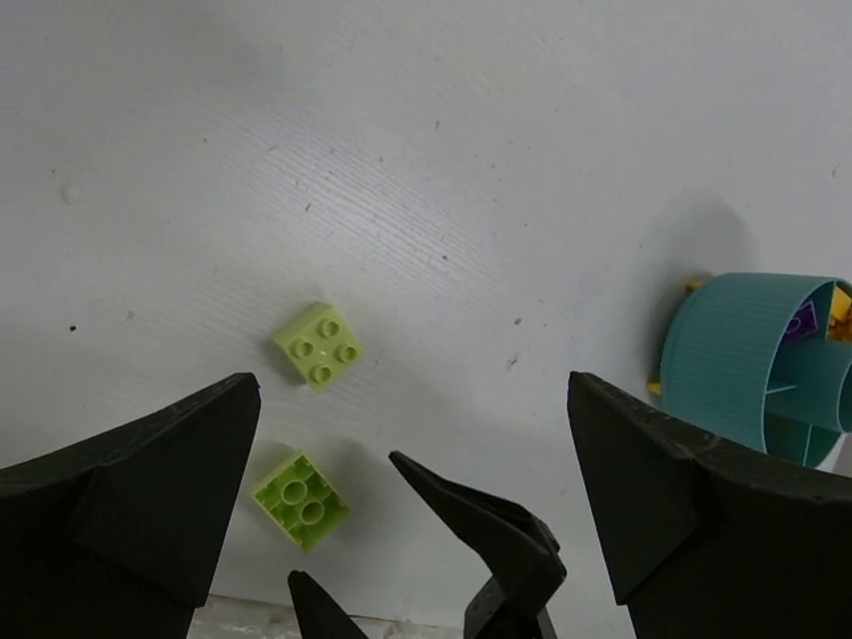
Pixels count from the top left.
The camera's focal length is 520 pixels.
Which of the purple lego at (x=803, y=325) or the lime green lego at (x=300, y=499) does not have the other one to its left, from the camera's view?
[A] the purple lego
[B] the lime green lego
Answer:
[B] the lime green lego
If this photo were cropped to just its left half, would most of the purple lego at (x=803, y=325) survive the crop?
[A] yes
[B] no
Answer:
[B] no
